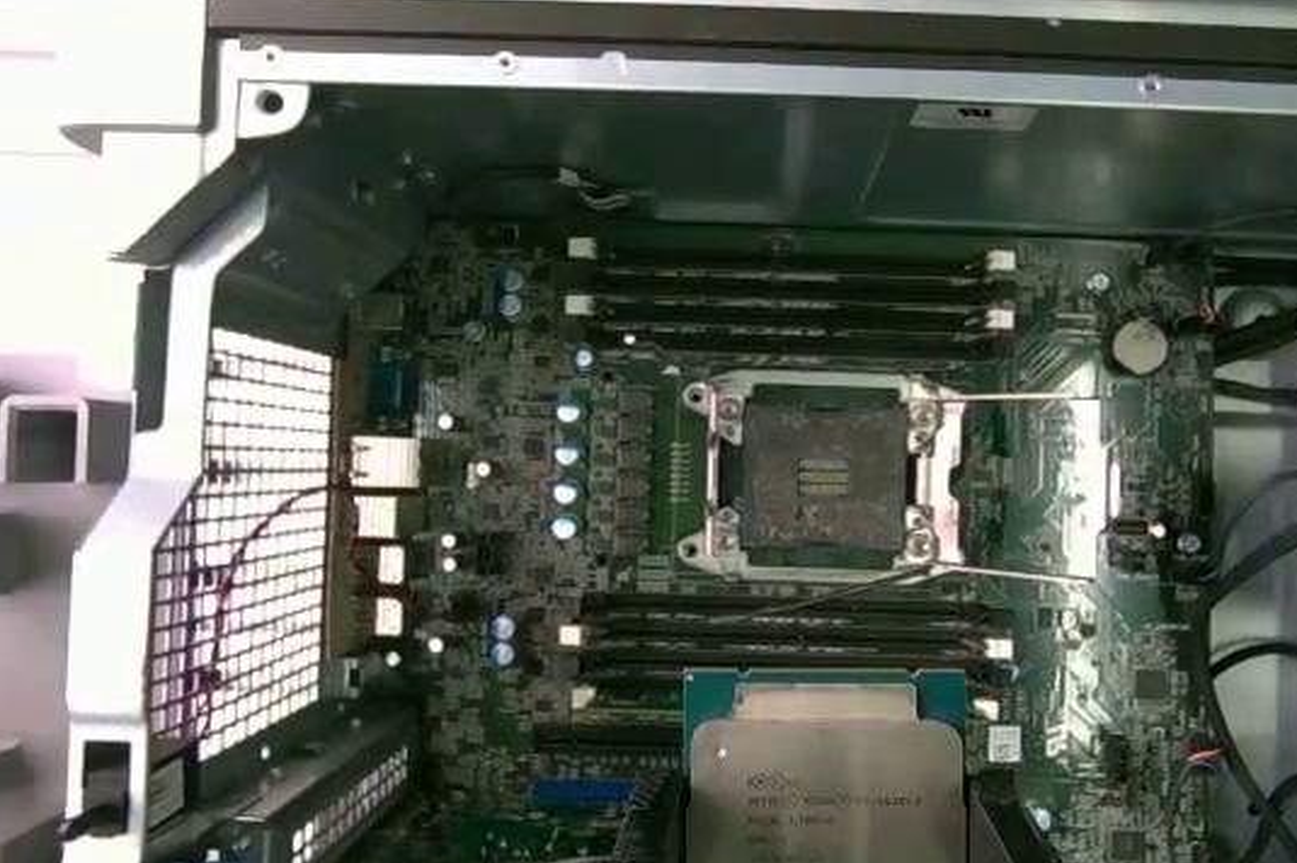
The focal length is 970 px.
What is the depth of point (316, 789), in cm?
26.8
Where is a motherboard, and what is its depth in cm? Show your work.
Pixel: (655, 454)
Endpoints: (353, 554), (1172, 562)
Size in the image = sqrt((1172 - 353)^2 + (562 - 554)^2) = 819 px
Physical size: about 29.2 cm
Depth = focal length * physical size / size in the image = 970 * 29.2 / 819 = 34.6 cm
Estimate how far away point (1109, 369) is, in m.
0.35
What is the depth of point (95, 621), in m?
0.20
